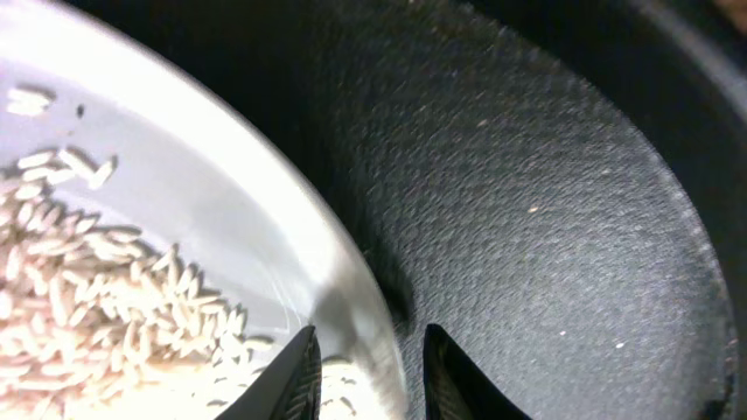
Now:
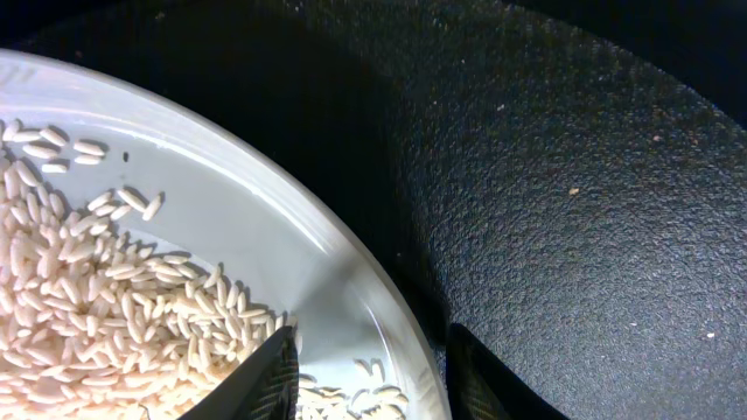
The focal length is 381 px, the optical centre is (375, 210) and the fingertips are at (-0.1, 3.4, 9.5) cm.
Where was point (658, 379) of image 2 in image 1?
[574, 382]
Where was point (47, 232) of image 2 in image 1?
out of view
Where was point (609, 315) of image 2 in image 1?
[544, 324]
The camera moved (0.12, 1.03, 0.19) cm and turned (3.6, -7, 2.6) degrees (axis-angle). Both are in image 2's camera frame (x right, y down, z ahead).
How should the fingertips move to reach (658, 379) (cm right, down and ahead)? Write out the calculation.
Match in image 1: (574, 382)
Lens distortion: small
With the camera's turn undone = (574, 382) rotated by (-3.6, 7, -2.6) degrees = (655, 415)
Disparity in y = 415 - 379 = 36 px
Pixels from centre = 415 - 210 = 205 px
Depth = (focal length · move down - pixels from centre · move ahead) / disparity = (381 · 1.03 - 205 · 0.19) / 36 = (392.43 - 38.95) / 36 = 353.48 / 36 = 9.8 cm
Right of the camera = (x - centre x) · depth / focal length = (658 - 375) · 9.8 / 381 = 7.3 cm
Down from the camera = (y - centre y) · depth / focal length = (379 - 210) · 9.8 / 381 = 4.3 cm
Offset = (right, down, depth) - fingertips = (7.3, 4.3, 9.8) - (-0.1, 3.4, 9.5) = (7.4, 0.9, 0.3) cm
Is that point where the fingertips would close? no
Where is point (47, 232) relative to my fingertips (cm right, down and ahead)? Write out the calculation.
Match in image 1: out of view, so can't triangulate
Depth ≈ 8.6 cm
Right of the camera = (x - centre x) · depth / focal length = (47 - 375) · 8.6 / 381 = -7.4 cm
Down from the camera = (y - centre y) · depth / focal length = (232 - 210) · 8.6 / 381 = 0.5 cm
Offset = (right, down, depth) - fingertips = (-7.4, 0.5, 8.6) - (-0.1, 3.4, 9.5) = (-7.3, -2.9, -0.9) cm
Is that point where the fingertips would close? no
